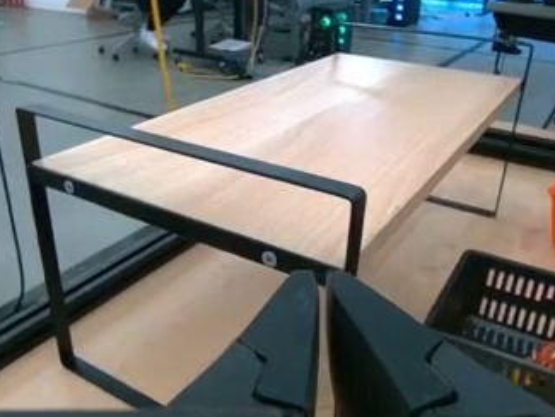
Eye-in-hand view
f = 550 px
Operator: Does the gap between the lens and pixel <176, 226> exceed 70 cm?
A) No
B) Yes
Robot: A
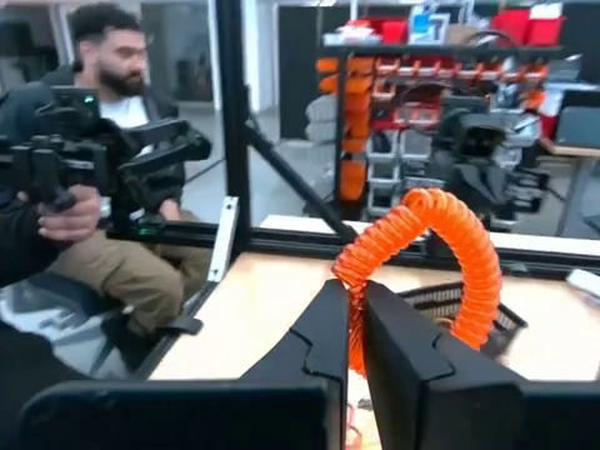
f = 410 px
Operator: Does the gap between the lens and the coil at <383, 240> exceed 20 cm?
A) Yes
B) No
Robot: B
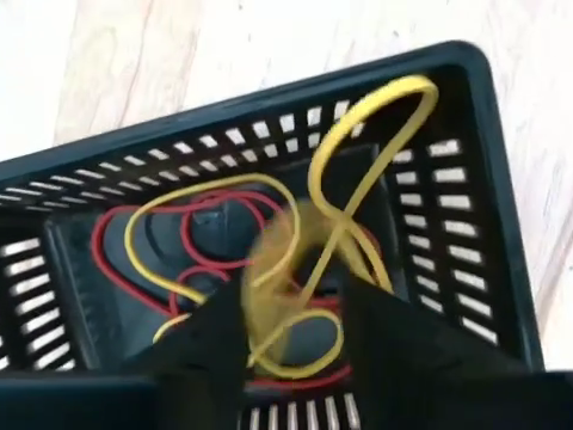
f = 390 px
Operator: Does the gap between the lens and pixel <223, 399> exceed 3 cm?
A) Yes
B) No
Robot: A
